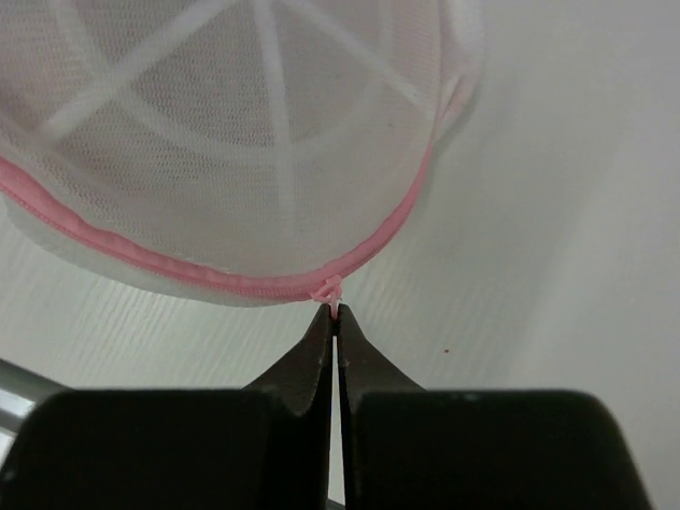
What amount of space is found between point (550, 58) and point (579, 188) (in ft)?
0.206

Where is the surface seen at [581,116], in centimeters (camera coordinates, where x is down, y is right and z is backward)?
(-6.6, 11.5, -19.9)

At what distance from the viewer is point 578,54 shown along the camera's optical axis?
19.7 cm

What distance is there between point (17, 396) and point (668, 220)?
32.4 centimetres

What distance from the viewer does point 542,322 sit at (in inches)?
8.14

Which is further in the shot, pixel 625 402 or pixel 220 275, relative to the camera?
pixel 625 402

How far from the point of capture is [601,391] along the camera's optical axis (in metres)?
0.212

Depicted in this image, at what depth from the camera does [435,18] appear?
7.55 inches

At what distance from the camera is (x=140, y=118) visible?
0.585ft

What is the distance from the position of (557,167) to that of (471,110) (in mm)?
50

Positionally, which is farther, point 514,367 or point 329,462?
point 514,367

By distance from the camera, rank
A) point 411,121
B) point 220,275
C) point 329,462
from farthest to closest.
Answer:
point 411,121 > point 220,275 > point 329,462

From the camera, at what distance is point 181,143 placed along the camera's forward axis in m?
0.182

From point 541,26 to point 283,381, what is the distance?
20.2cm

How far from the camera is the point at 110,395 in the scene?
0.113 ft

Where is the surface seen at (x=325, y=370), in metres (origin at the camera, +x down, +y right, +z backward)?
(0.025, -0.003, -0.092)

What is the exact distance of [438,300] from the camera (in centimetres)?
20.2

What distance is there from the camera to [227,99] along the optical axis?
0.616 ft

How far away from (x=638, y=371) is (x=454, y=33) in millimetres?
191

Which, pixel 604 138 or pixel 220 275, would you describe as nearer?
pixel 220 275

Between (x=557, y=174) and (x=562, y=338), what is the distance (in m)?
0.081

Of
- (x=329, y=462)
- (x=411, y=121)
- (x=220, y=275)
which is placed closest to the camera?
(x=329, y=462)

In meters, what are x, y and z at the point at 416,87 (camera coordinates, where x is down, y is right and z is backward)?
(-0.077, 0.036, -0.194)
